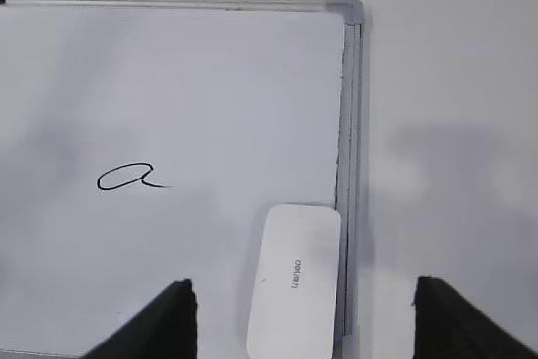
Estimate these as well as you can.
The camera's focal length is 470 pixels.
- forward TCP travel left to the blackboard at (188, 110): 39.8 cm
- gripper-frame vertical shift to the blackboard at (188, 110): 3.9 cm down
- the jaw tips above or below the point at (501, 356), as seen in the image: above
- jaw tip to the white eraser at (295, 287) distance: 23.4 cm
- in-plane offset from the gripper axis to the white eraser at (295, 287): 0.3 cm to the left and 12.6 cm down
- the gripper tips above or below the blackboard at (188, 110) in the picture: below
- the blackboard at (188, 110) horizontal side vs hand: left
